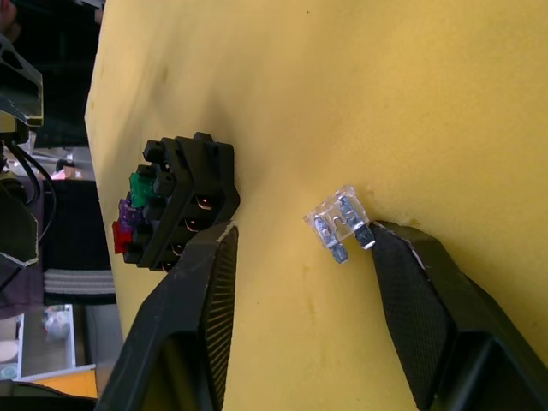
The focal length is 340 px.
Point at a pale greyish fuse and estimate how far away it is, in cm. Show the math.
Location: (341, 223)
Edges: (322, 243), (364, 211)
Apparent size = √((364 - 322)² + (243 - 211)²) = 53 px
True size ≈ 1.6 cm
Distance from the camera = focal length × true size / apparent size = 340 × 1.6 / 53 = 10.3 cm
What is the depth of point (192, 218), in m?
0.152
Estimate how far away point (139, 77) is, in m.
0.292
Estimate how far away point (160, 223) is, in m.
0.150
